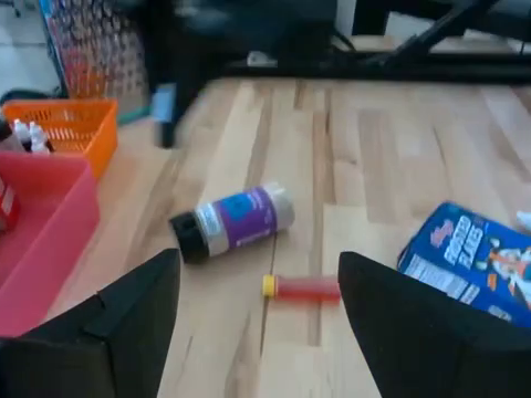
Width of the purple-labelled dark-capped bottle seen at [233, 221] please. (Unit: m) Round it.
Around 0.05 m, I'd say.
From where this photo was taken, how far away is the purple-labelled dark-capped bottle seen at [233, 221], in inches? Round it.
Close to 12 in.
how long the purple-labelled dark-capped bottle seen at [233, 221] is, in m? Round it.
It's about 0.11 m long.
